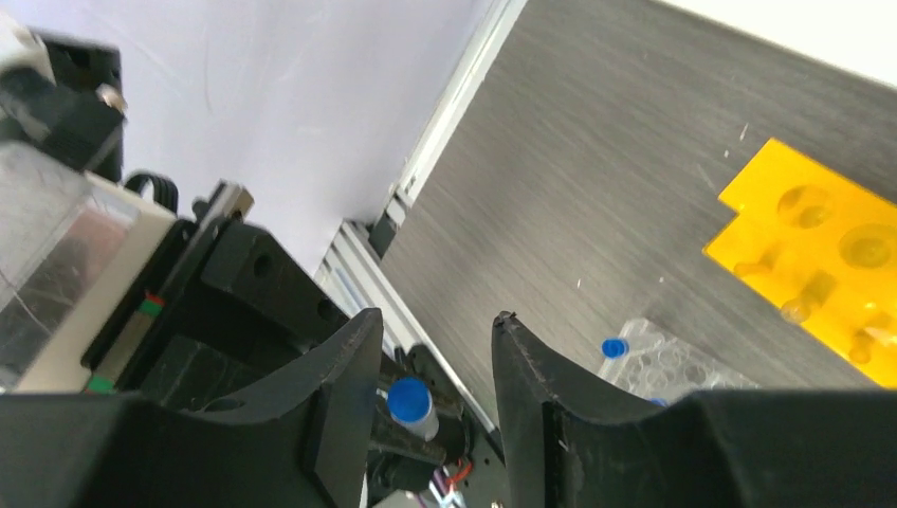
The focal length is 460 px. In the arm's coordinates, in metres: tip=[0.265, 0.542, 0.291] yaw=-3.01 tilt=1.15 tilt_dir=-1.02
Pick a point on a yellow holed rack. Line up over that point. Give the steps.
Yellow holed rack: at (805, 246)
Spot straight below the gripper: (677, 312)
Gap right in the image ~ 0.086 m
Gap up in the image ~ 0.033 m
Image right, in the arm's axes = (cos(yaw), sin(yaw)) = (cos(-3.01), sin(-3.01)) = (-0.991, -0.131)
Image up, in the arm's axes = (-sin(yaw), cos(yaw)) = (0.131, -0.991)
Move = gap right * image right + gap up * image up = 0.086 * (-0.991, -0.131) + 0.033 * (0.131, -0.991) = (-0.081, -0.044) m
New position = tip + move = (0.265, 0.542) + (-0.081, -0.044) = (0.184, 0.498) m
Length of the move = sqrt((-0.081)**2 + (-0.044)**2) = 0.092 m
Lined up to begin with (within 0.02 m)? 0.092 >= 0.02, so no
